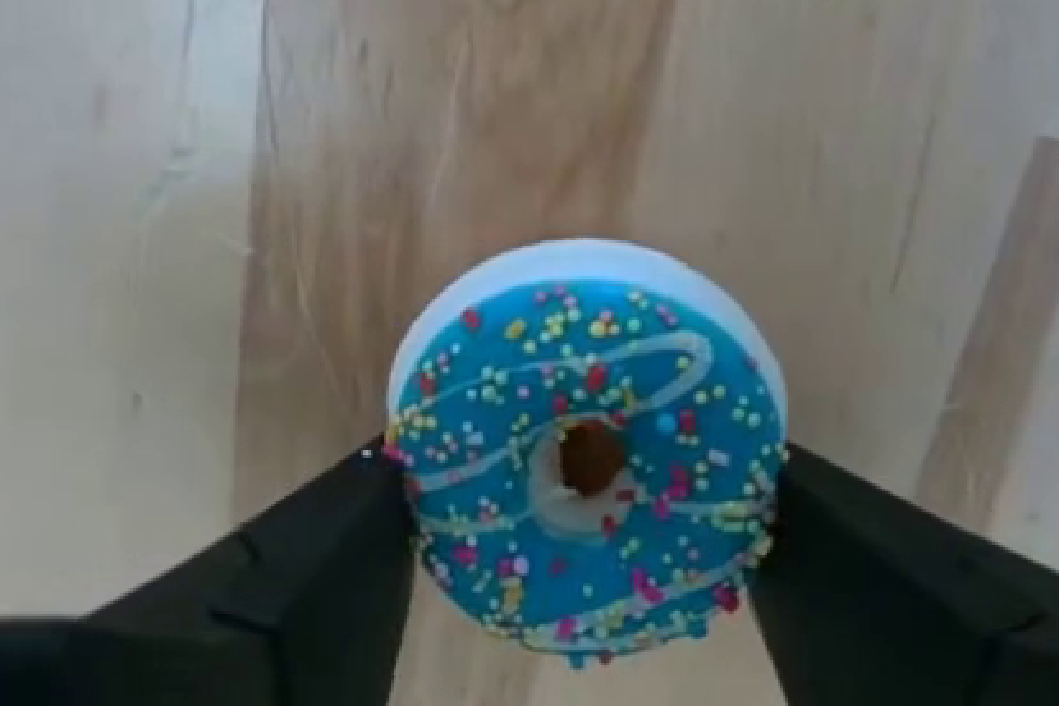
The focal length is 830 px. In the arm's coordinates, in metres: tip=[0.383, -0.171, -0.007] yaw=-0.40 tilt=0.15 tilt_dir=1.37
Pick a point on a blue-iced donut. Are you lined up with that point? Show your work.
Blue-iced donut: at (584, 474)
Spot straight below the gripper: (583, 470)
Gap right in the image ≈ 0.000 m
Gap up in the image ≈ 0.006 m
Image right, in the arm's axes = (cos(yaw), sin(yaw)) = (cos(-0.40), sin(-0.40)) = (0.921, -0.389)
Image up, in the arm's axes = (-sin(yaw), cos(yaw)) = (0.389, 0.921)
Move = gap right × image right + gap up × image up = 0.000 × (0.921, -0.389) + 0.006 × (0.389, 0.921) = (0.002, 0.006) m
Goal = tip + move = (0.383, -0.171) + (0.002, 0.006) = (0.385, -0.165) m
Length of the move = √(0.002² + 0.006²) = 0.006 m
Lined up (within 0.02 m)? 0.006 < 0.02, so yes
